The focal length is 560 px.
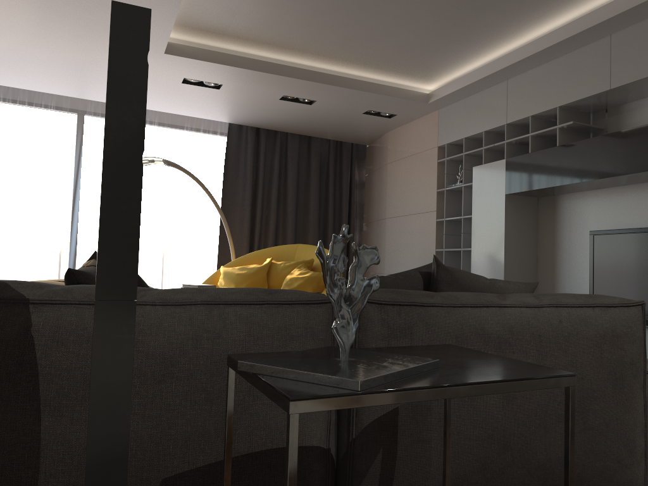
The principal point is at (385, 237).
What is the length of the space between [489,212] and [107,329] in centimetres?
439

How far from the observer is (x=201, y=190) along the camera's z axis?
7.08 metres

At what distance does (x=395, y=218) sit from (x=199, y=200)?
8.22 ft

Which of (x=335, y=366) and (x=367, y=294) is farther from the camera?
(x=367, y=294)

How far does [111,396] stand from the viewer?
105 cm

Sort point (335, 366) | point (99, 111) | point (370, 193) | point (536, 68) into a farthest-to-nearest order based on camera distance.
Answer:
point (370, 193) > point (99, 111) > point (536, 68) > point (335, 366)

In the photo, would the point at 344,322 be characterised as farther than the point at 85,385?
No

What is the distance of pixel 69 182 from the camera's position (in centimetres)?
631

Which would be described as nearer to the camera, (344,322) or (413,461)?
(344,322)

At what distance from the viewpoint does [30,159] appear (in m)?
6.13

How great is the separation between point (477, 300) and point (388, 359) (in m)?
0.69

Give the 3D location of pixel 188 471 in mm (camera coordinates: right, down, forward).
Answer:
(-490, 582, 1383)

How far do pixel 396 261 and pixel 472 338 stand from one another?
504 centimetres

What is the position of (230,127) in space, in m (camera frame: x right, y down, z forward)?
(-1.95, -1.39, 7.02)

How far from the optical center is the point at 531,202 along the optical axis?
5.12 meters

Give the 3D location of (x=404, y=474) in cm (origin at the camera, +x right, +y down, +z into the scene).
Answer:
(5, 67, 157)

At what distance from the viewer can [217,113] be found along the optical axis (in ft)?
21.1

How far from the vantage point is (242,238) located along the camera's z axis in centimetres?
700

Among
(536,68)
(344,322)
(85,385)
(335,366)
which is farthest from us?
(536,68)

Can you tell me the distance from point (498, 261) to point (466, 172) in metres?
1.05

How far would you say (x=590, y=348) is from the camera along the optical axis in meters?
1.79

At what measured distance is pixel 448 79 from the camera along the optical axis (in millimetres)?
5617

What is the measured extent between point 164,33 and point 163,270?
3432 millimetres
